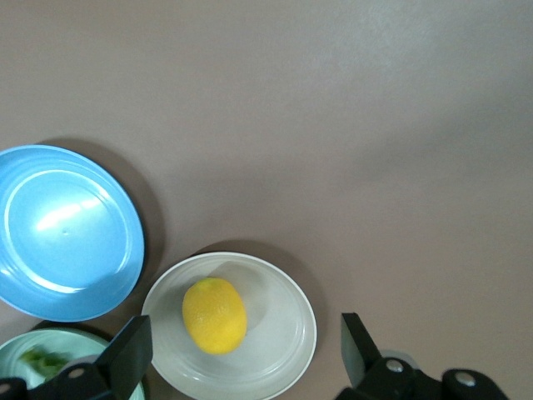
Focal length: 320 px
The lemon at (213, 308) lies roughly seventeen centimetres from the fingertips.
